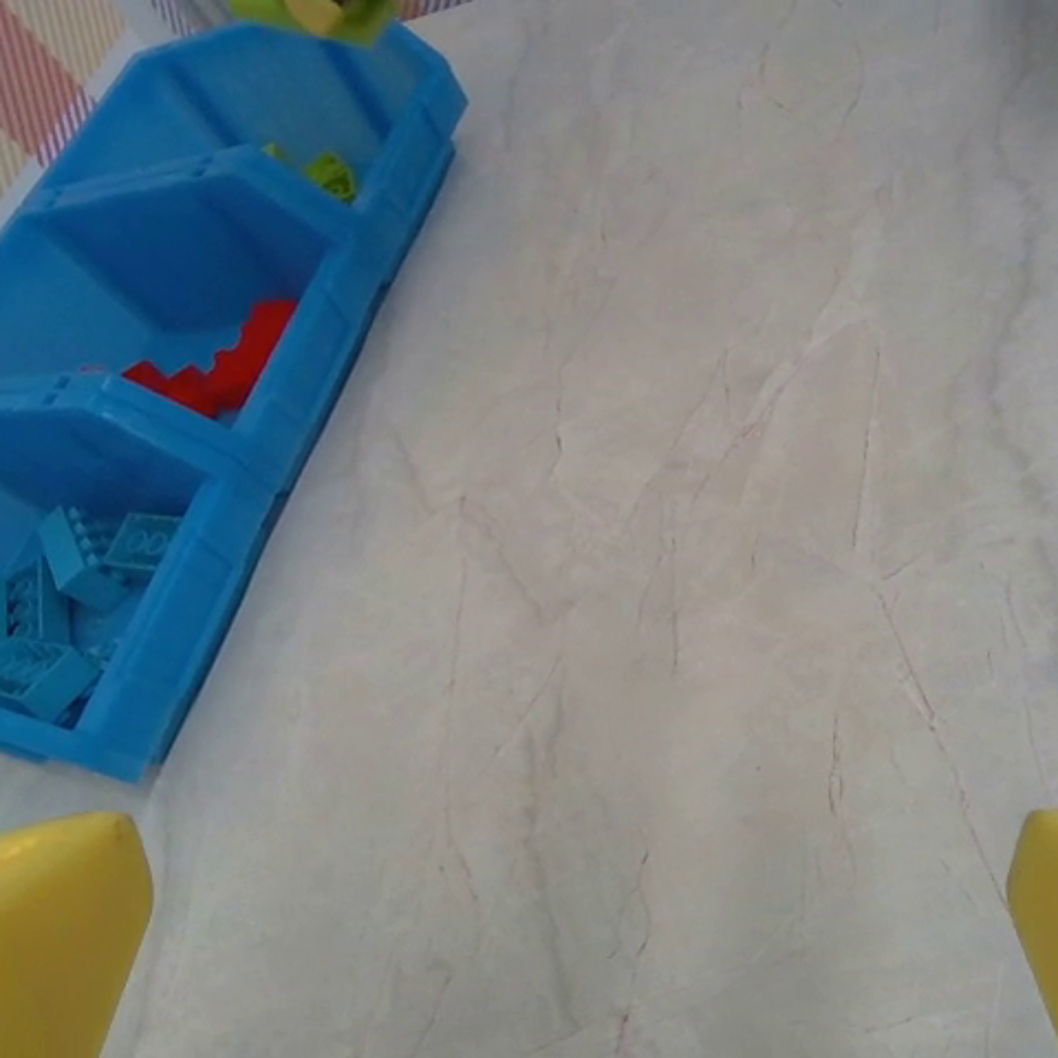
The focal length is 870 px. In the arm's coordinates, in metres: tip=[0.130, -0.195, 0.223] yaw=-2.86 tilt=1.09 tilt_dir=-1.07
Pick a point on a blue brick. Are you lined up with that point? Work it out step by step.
Blue brick: pixel (139, 545)
Where the gripper would land if lowered vertically: (849, 1012)
Error right in the picture ~ -0.324 m
Error up in the picture ~ 0.229 m
Picture right, in the arm's axes = (cos(yaw), sin(yaw)) = (cos(-2.86), sin(-2.86)) = (-0.961, -0.278)
Picture up, in the arm's axes = (-sin(yaw), cos(yaw)) = (0.278, -0.961)
Move = error right * picture right + error up * picture up = -0.324 * (-0.961, -0.278) + 0.229 * (0.278, -0.961) = (0.375, -0.130) m
Target = tip + move = (0.130, -0.195) + (0.375, -0.130) = (0.505, -0.325) m
Distance to move = sqrt(0.375**2 + (-0.130)**2) = 0.397 m
Lined up (within 0.02 m)? 0.397 >= 0.02, so no
